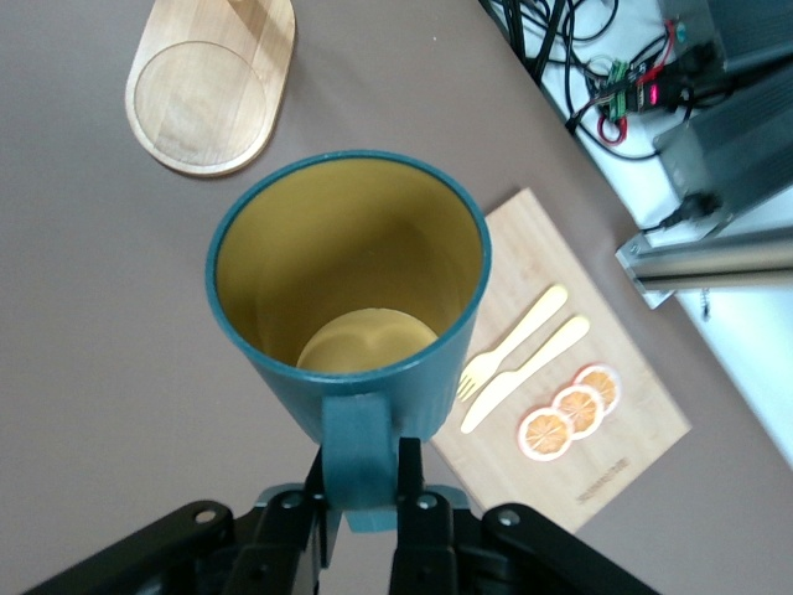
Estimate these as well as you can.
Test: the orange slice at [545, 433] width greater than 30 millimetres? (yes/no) yes
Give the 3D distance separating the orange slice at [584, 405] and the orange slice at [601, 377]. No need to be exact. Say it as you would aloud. thirty-seven millimetres
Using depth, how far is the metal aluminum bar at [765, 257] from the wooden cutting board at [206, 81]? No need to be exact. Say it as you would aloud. five hundred eight millimetres
